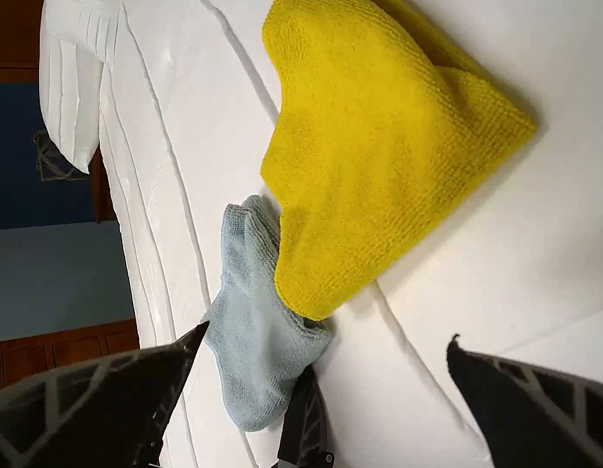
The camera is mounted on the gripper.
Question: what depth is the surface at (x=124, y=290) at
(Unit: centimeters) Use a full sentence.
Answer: Along the camera's viewing axis, the surface at (x=124, y=290) is 251.7 cm out.

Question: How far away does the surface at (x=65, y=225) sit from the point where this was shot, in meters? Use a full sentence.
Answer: The estimated depth of the surface at (x=65, y=225) from the camera is 2.718 m.

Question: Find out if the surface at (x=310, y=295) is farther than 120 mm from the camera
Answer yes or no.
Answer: yes

